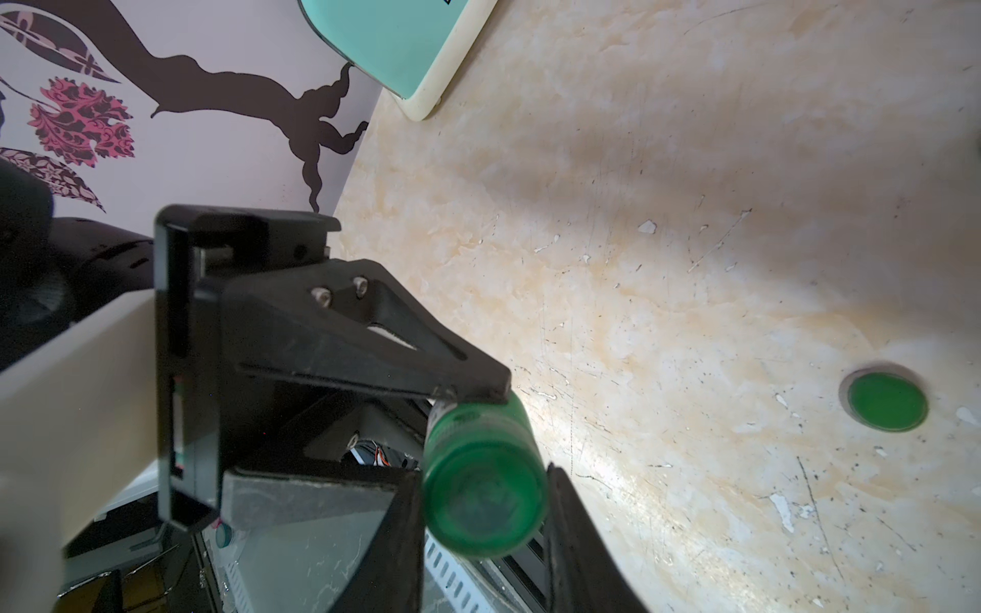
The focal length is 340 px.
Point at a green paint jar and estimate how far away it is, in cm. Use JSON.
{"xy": [485, 484], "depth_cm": 8.7}
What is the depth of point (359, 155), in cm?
53.8
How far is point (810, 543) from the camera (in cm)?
21.8
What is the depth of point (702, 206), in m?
0.273
